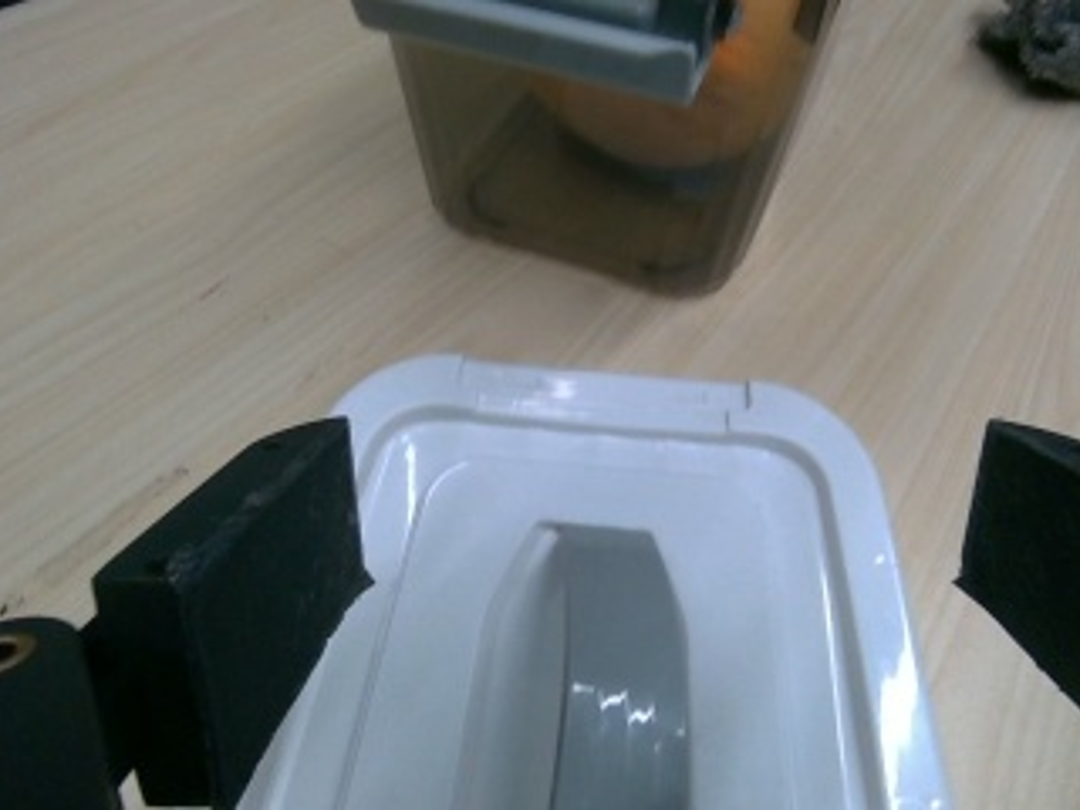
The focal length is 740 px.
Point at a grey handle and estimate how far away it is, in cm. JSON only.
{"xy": [609, 673], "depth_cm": 14.6}
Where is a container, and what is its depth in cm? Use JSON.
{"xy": [626, 187], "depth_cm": 24.0}
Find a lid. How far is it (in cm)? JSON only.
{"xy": [609, 420], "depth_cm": 22.8}
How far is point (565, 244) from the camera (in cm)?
27.3
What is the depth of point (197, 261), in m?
0.28
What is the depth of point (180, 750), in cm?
6.3
